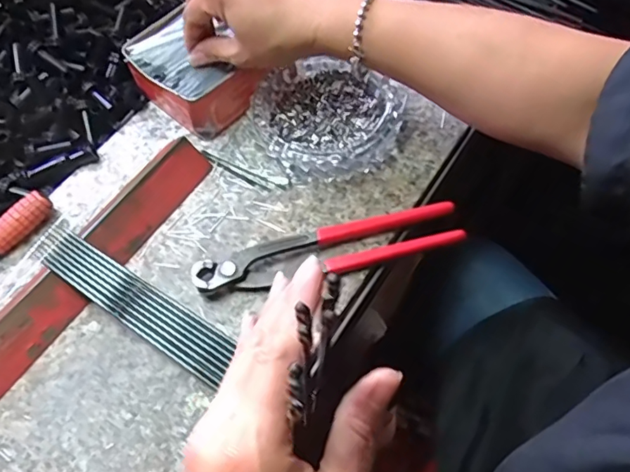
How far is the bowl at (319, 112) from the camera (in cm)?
44.4
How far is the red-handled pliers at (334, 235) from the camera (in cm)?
39.3
